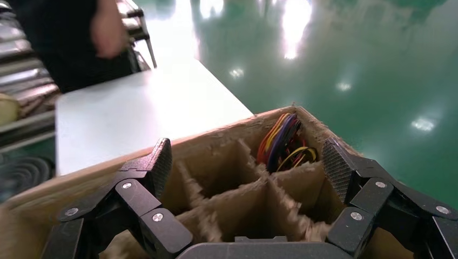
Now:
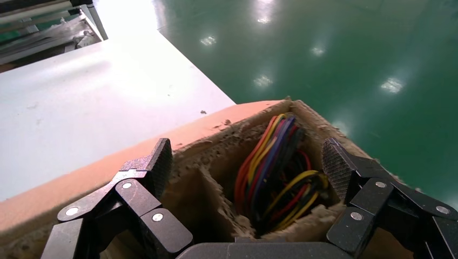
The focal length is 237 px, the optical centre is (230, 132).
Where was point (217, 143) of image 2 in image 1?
[248, 126]
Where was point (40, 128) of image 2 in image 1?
[110, 129]
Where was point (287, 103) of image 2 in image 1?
[293, 107]
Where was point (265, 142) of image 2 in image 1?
[276, 128]
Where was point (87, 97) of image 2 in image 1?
[145, 109]
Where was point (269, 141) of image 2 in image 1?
[278, 128]
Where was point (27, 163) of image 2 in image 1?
[101, 154]
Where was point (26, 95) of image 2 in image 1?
[100, 106]
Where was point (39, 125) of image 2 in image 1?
[109, 128]
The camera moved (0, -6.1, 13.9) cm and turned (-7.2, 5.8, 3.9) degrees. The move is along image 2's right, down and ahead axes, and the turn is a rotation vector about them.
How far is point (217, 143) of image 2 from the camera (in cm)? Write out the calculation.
In image 1: (248, 126)
Lens distortion: small
Corrected for the turn = (248, 126) rotated by (7.2, -5.8, -3.9) degrees = (223, 96)
Disparity in y = 96 − 143 = -47 px
Pixels from centre = 96 − 132 = -36 px
Depth = (focal length × move down − pixels from centre × move ahead) / disparity = (237 × (-6.1) − (-36) × 13.9) / (-47) = (-1445.7 − (-500.4)) / (-47) = -945.3 / (-47) = 20.1 cm
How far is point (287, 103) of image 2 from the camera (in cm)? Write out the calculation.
In image 1: (293, 107)
Lens distortion: small
Corrected for the turn = (293, 107) rotated by (7.2, -5.8, -3.9) degrees = (266, 74)
Disparity in y = 74 − 103 = -29 px
Pixels from centre = 74 − 132 = -58 px
Depth = (focal length × move down − pixels from centre × move ahead) / disparity = (237 × (-6.1) − (-58) × 13.9) / (-29) = (-1445.7 − (-806.2)) / (-29) = -639.5 / (-29) = 22.1 cm
